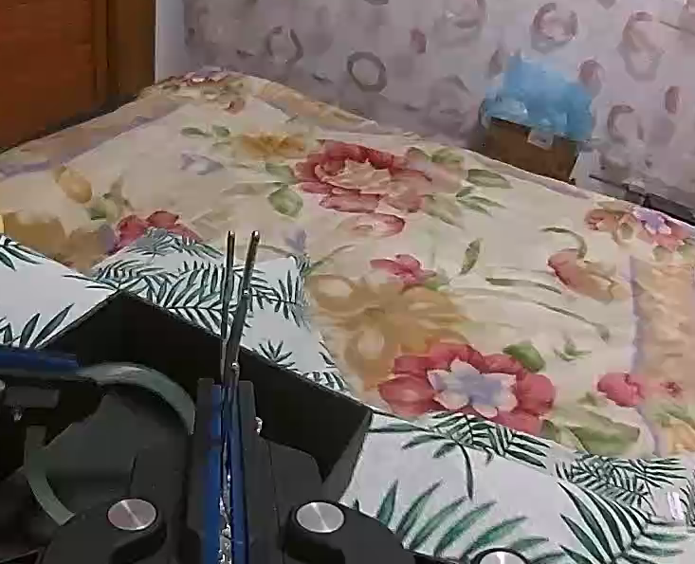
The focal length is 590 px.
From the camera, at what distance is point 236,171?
1088 millimetres

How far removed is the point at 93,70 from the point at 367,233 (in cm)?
77.2

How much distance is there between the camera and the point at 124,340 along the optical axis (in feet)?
0.831

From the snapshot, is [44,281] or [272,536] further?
[44,281]

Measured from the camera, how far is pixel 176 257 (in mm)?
791

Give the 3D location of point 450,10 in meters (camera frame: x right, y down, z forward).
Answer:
(0.385, -0.901, 1.818)

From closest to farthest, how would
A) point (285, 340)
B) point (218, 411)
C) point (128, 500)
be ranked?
1. point (128, 500)
2. point (218, 411)
3. point (285, 340)

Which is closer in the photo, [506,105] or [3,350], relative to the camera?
[3,350]

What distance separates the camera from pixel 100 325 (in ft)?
0.799

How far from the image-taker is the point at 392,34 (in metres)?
1.920

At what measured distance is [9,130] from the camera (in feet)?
3.363

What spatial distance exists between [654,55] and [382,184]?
1.226 m

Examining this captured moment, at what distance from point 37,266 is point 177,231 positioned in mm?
549

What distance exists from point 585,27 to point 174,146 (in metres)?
1.429

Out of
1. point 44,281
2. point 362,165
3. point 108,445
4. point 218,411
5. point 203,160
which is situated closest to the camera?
point 218,411

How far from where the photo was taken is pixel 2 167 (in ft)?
2.672

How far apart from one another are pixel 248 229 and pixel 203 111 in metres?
0.447

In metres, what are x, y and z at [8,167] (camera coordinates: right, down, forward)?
(-0.544, -0.186, 0.819)

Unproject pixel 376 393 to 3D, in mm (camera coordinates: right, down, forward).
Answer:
(37, 130, 679)

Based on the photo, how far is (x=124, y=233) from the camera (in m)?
0.844

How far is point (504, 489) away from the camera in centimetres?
26.1

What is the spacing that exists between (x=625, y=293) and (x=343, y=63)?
142.5cm

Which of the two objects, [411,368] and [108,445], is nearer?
[108,445]
